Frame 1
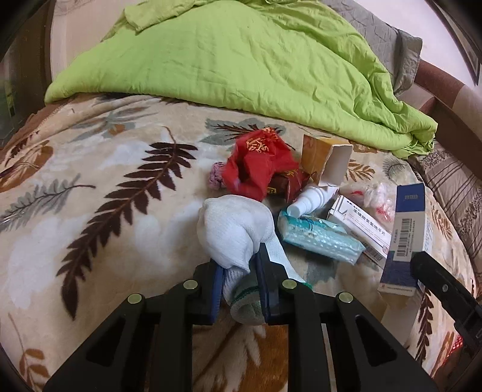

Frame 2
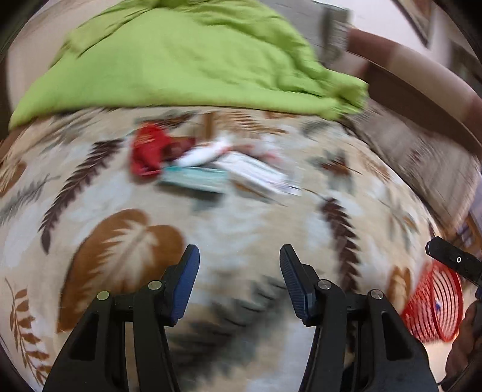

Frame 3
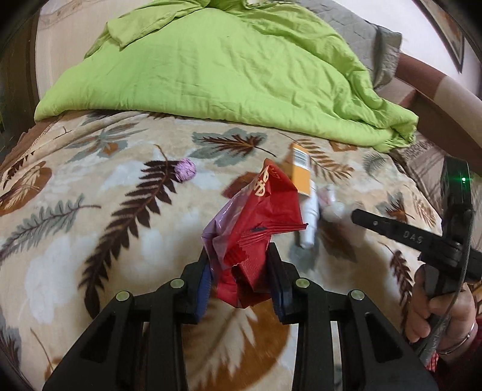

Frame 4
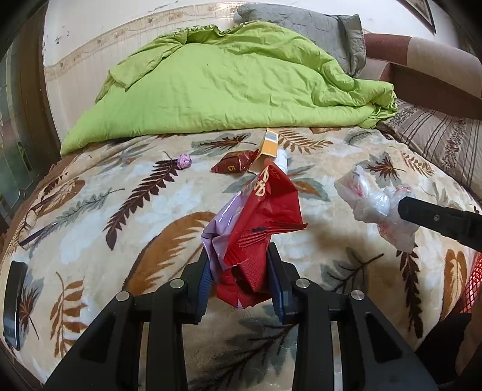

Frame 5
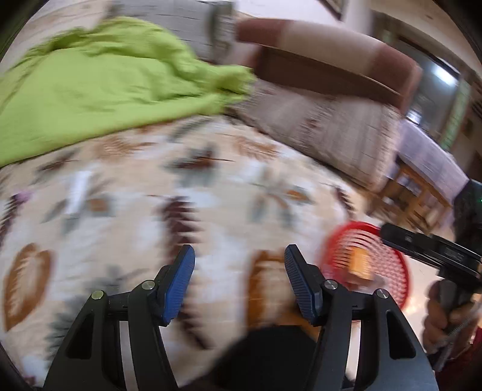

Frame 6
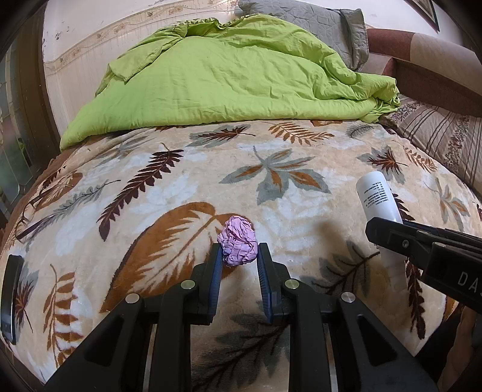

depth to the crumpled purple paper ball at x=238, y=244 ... 0.11 m
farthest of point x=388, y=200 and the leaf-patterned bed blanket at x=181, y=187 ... The leaf-patterned bed blanket at x=181, y=187
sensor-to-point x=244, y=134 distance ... 0.40 m
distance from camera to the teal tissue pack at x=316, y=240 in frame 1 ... 0.13 m
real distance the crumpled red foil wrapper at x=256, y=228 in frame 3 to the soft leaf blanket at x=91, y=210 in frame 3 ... 0.19 m
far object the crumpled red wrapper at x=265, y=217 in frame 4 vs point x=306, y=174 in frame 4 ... Point x=306, y=174 in frame 4
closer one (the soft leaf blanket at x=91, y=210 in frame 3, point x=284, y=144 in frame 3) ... The soft leaf blanket at x=91, y=210 in frame 3
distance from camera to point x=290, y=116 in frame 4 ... 0.47 m
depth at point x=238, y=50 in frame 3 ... 0.36 m
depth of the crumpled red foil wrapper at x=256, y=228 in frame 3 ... 0.10 m
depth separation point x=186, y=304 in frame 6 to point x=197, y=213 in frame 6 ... 0.14 m
